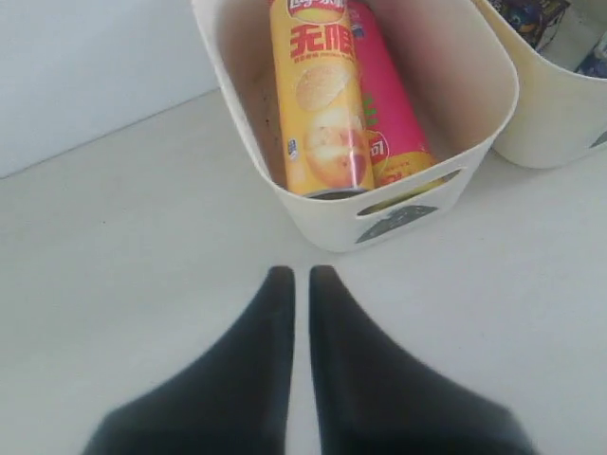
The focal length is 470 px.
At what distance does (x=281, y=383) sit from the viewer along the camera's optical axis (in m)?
0.070

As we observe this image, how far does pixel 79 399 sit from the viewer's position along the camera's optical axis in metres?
0.407

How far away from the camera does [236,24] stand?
1.385 feet

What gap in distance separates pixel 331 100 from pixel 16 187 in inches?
14.55

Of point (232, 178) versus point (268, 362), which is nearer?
point (268, 362)

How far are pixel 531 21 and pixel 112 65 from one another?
0.379 meters

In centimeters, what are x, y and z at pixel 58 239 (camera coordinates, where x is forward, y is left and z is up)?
(47.6, 24.6, -3.3)

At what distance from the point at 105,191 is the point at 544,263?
42.7cm

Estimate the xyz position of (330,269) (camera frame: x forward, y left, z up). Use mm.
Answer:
(423, -26, -57)

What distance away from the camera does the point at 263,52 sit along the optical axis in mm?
477

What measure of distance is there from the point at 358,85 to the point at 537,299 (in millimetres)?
229

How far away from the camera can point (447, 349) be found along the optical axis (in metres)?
0.382

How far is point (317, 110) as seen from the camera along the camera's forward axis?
1.167ft

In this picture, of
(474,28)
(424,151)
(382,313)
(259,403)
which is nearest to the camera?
(259,403)

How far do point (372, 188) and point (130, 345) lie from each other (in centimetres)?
26.0

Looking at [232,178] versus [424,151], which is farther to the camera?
[232,178]

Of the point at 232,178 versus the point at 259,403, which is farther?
the point at 232,178

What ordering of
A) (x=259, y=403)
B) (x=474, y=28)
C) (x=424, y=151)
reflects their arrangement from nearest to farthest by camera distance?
(x=259, y=403), (x=474, y=28), (x=424, y=151)

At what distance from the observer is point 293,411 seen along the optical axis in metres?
0.379

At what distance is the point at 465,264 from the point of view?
408 mm

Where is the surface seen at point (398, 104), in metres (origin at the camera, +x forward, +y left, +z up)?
(0.393, -0.082, 0.086)

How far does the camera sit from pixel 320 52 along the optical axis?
0.369 metres

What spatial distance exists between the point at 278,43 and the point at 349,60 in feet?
0.202
